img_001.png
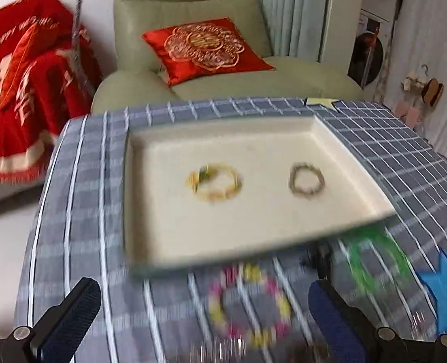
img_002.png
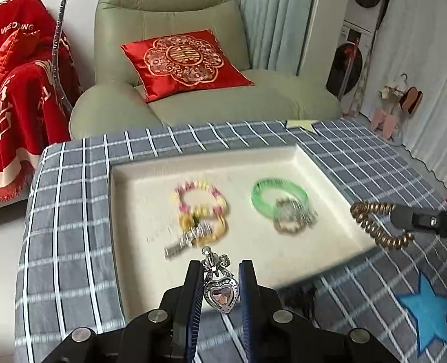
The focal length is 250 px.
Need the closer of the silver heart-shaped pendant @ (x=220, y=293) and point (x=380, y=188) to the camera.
the silver heart-shaped pendant @ (x=220, y=293)
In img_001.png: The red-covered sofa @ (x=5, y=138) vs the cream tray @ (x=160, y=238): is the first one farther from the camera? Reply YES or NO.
YES
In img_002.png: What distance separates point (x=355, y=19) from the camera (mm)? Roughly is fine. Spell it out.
one thousand four hundred eighty-four millimetres
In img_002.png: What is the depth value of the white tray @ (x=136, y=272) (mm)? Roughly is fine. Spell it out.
two hundred thirty millimetres
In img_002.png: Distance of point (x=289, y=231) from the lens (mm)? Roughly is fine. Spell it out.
two hundred ninety-five millimetres
